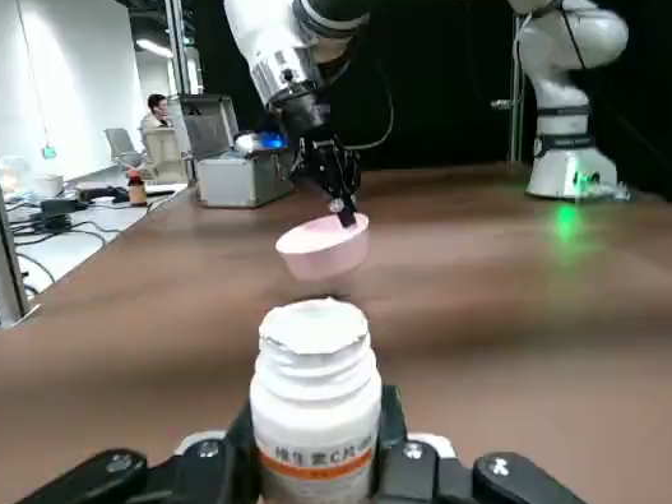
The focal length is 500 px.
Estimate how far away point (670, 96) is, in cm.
103.7
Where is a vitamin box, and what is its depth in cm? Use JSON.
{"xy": [315, 426], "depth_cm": 11.3}
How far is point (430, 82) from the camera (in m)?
1.703
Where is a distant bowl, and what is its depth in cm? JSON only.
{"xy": [321, 246], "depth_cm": 60.1}
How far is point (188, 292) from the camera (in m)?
0.661
